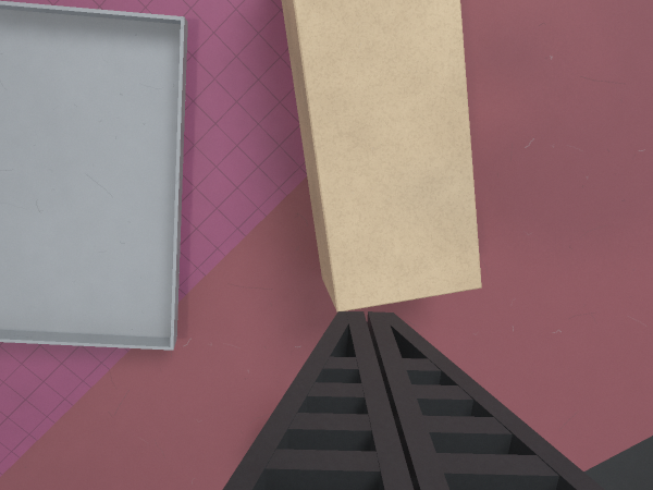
The distance separating the spot at [246, 298] and the box near [384, 136] is roughly 148 millimetres.
The camera is separated from the box near [384, 136] by 281 millimetres.
Straight-line distance, the spot at [575, 179] to the spot at [298, 156]: 185 millimetres.
Between the spot at [84, 50] and the spot at [532, 340], the distance is 354 millimetres.
Comparing the spot at [42, 127] and the spot at [246, 298], the more distant object is the spot at [246, 298].
The spot at [84, 50] lies at roughly 307 millimetres from the camera.
The image puts the spot at [298, 156] at a depth of 343 millimetres.
